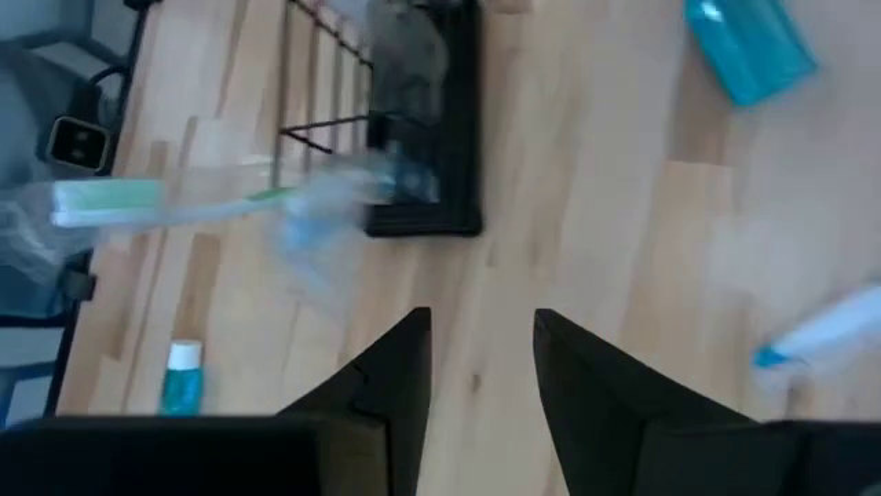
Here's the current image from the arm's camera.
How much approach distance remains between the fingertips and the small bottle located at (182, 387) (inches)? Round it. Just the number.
8
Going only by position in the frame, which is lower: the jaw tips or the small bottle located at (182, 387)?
the small bottle located at (182, 387)
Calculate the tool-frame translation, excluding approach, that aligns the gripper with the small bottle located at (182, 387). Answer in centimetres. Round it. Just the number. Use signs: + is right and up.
(-22, -17)
